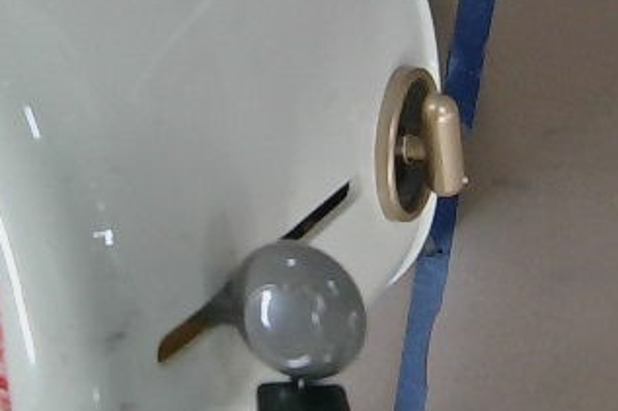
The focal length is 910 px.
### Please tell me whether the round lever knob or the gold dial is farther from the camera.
The gold dial.

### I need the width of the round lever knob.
About 2.5 centimeters.

